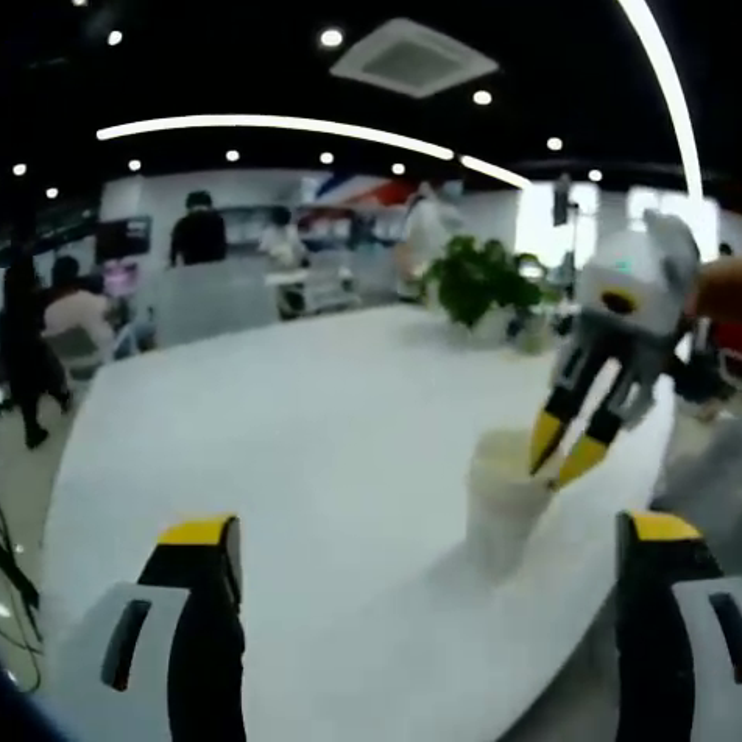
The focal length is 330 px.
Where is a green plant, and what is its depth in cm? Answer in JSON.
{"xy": [476, 278], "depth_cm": 80.3}
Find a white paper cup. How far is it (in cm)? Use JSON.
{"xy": [507, 499], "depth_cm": 22.7}
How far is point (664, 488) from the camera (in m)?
0.349
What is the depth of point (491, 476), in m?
0.232
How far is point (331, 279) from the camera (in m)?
2.902
